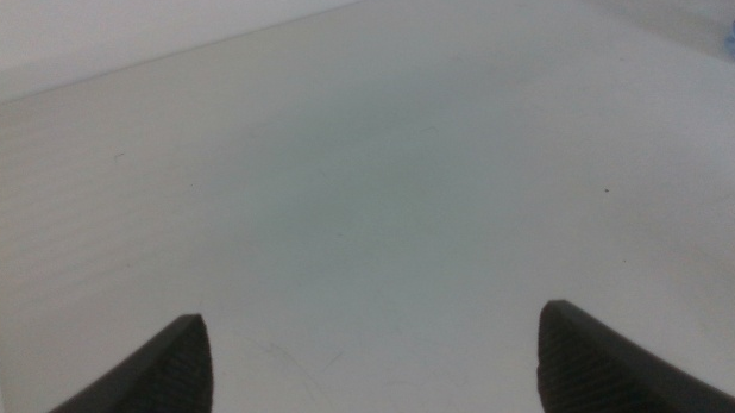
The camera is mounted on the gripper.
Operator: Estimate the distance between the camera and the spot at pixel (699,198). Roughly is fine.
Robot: Approx. 44 centimeters.
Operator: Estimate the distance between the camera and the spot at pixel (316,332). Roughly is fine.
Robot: Approx. 37 centimeters.
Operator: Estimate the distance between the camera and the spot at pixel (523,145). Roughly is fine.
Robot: Approx. 48 centimeters.
